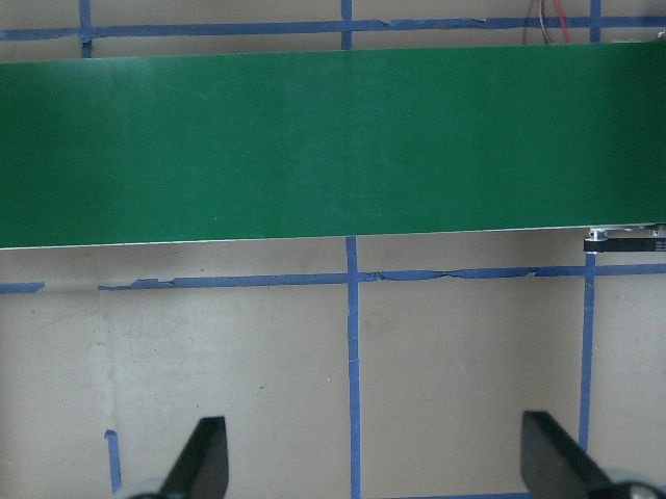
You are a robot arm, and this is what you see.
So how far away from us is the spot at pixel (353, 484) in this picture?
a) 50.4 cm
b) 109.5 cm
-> a
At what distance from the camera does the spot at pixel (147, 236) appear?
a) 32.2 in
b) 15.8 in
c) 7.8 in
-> b
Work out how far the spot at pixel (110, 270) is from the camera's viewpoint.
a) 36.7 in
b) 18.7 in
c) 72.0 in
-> b
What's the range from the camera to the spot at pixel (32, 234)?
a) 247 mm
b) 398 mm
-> b
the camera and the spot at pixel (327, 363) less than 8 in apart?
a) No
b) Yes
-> a
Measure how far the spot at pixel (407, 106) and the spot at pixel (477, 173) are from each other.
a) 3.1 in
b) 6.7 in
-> a
